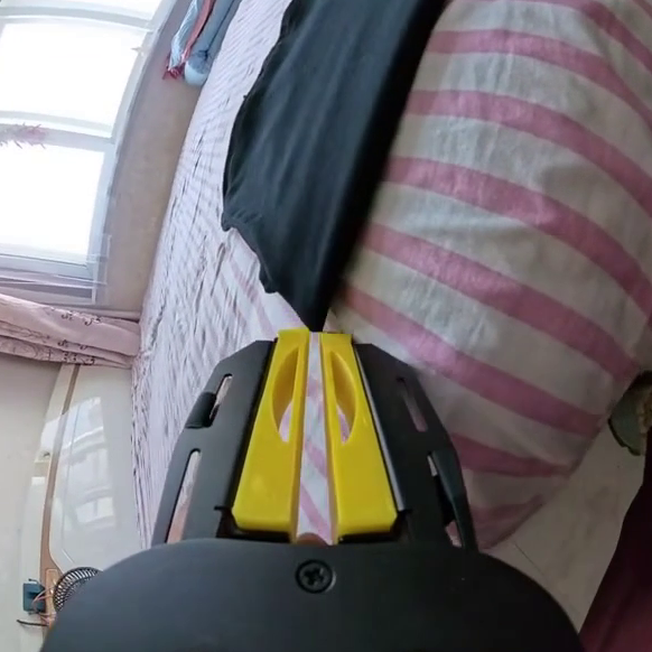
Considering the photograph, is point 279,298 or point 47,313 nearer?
point 279,298

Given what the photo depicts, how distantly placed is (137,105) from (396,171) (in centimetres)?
267.5

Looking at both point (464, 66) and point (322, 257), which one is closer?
point (464, 66)

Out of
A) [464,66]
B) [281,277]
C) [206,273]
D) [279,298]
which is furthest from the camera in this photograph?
[206,273]

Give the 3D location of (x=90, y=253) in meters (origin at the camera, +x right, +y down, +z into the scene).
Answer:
(-2.061, -0.650, 2.246)

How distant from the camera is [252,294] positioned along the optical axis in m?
0.45

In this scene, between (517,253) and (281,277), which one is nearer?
(517,253)

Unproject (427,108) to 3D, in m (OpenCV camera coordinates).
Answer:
(0.074, -0.155, 0.188)

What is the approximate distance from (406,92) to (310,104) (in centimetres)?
17.1

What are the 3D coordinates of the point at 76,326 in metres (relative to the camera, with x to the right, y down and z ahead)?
(-2.090, -0.004, 2.135)

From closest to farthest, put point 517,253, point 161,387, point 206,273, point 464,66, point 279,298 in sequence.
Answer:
1. point 517,253
2. point 464,66
3. point 279,298
4. point 206,273
5. point 161,387

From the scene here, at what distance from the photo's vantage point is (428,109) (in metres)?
0.19

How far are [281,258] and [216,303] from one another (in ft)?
1.08

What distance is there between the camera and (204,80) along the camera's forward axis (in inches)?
63.97

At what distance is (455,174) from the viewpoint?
6.81 inches

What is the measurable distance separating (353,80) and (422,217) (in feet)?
0.59

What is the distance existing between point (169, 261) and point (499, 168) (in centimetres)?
150.8

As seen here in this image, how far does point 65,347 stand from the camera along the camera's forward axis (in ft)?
7.10

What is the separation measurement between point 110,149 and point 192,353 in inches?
98.11

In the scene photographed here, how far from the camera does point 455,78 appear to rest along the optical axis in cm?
16.6

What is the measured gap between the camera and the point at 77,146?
73.52 inches

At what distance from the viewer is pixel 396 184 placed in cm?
21.4

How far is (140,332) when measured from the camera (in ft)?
8.16
